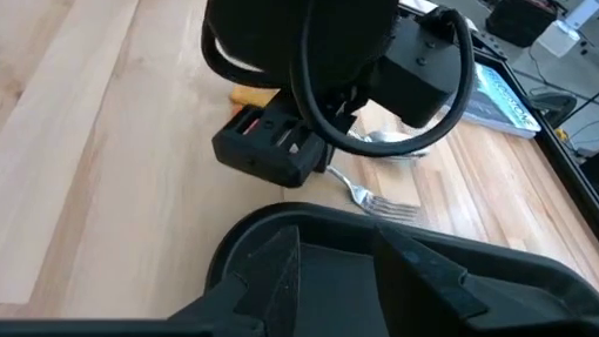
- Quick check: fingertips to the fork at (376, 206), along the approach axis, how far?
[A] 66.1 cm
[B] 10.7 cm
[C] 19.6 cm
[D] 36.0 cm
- [C] 19.6 cm
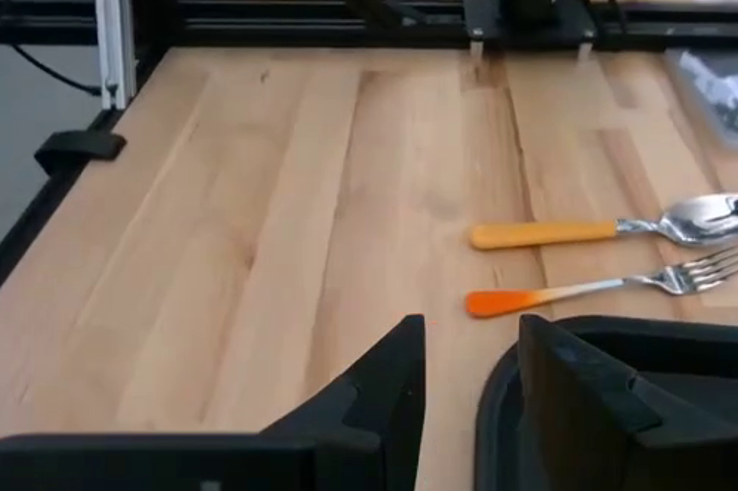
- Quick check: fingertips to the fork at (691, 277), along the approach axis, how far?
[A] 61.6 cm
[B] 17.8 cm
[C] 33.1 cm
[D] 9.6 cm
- [B] 17.8 cm
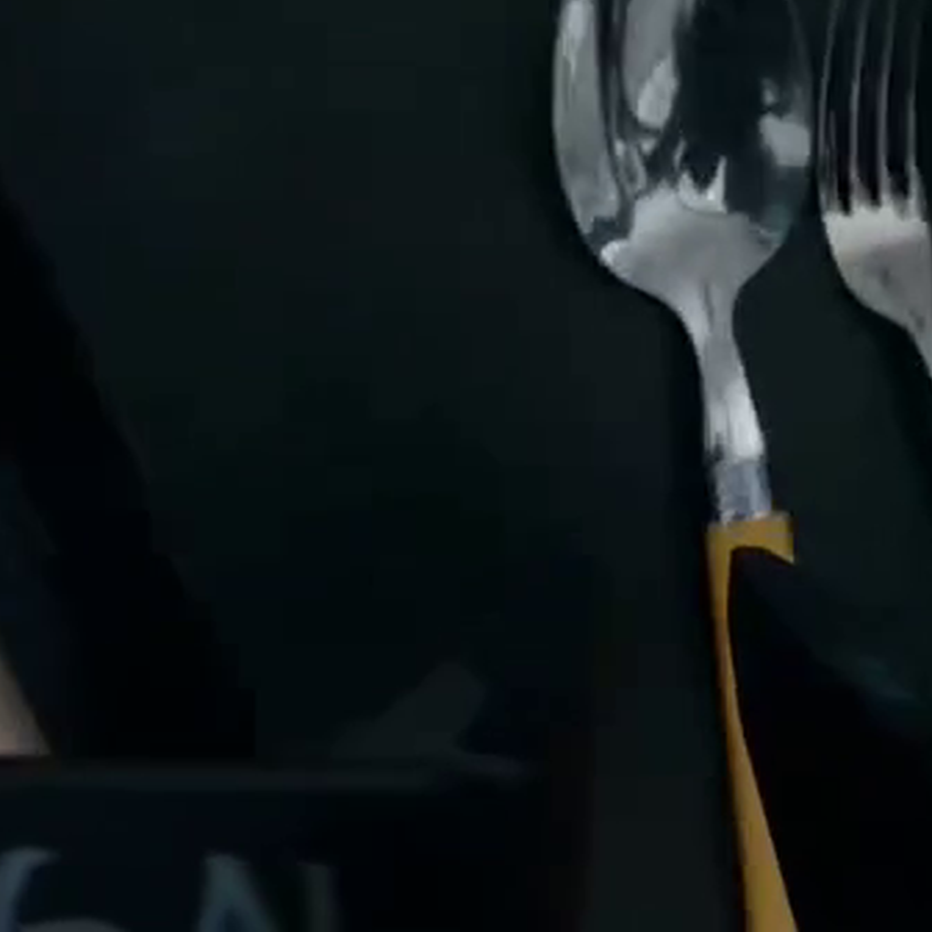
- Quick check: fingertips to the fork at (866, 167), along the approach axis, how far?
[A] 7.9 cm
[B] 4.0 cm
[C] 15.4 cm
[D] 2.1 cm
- [A] 7.9 cm
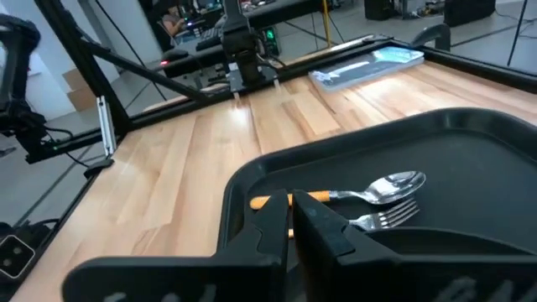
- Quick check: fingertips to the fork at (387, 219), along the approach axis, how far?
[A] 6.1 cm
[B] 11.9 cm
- [B] 11.9 cm
